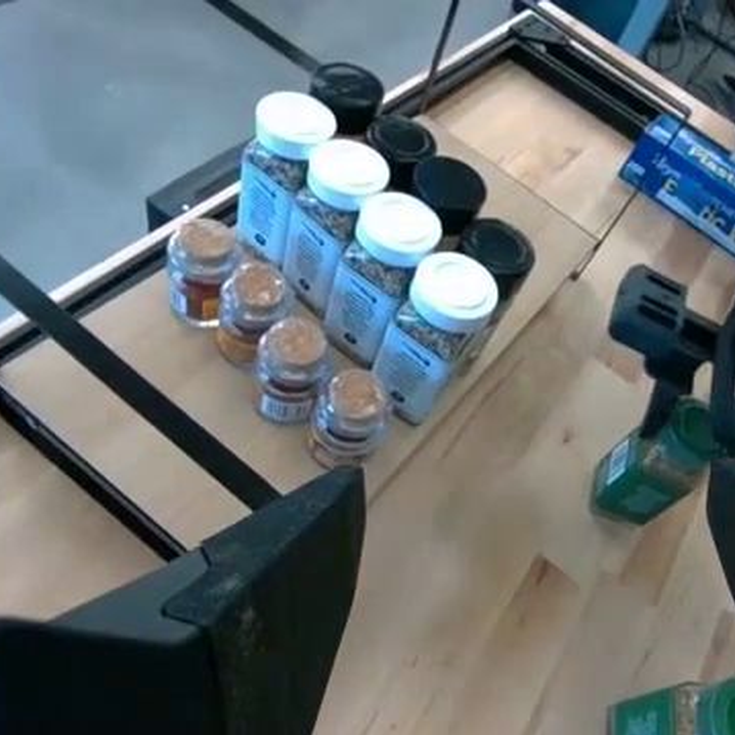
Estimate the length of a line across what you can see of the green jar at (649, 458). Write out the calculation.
Actual size ≈ 5.3 cm
Edges: (632, 433), (679, 500)
Apparent size = √((679 - 632)² + (500 - 433)²) = 82 px
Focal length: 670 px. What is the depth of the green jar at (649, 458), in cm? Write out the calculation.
Depth = focal length · actual size / apparent size = 670 · 5.3 / 82 = 43.3 cm
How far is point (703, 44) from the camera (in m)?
2.975
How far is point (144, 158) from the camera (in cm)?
164.8
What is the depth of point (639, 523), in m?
0.475
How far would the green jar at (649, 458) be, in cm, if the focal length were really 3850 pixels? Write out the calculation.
Depth = focal length · actual size / apparent size = 3850 · 5.3 / 82 = 248.8 cm
